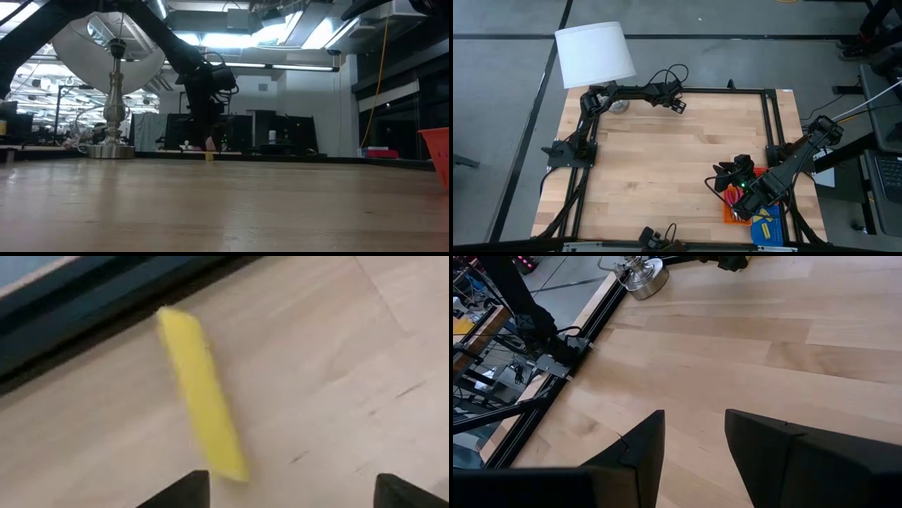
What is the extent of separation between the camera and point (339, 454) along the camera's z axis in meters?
0.133

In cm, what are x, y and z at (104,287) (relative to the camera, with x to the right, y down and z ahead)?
(-3.7, -2.9, 13.6)

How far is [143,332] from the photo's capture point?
150 mm

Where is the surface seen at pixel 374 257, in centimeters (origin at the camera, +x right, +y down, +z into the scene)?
(5.4, -4.4, 14.9)

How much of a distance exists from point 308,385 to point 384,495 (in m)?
0.053

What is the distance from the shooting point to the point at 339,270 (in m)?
0.149

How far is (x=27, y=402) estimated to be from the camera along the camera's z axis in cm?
14.8

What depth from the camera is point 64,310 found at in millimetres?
136

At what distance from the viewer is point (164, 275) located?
13.7 cm

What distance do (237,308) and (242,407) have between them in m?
0.036

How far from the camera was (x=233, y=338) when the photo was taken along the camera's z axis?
0.481 feet

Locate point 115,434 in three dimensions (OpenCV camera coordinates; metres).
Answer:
(-0.036, 0.018, 0.142)

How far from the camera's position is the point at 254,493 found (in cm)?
13.3

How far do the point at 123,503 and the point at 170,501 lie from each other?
5.9 cm

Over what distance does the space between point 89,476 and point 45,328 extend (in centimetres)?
5.0

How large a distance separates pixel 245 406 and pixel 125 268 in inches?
2.31

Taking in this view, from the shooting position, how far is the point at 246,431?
5.45 inches
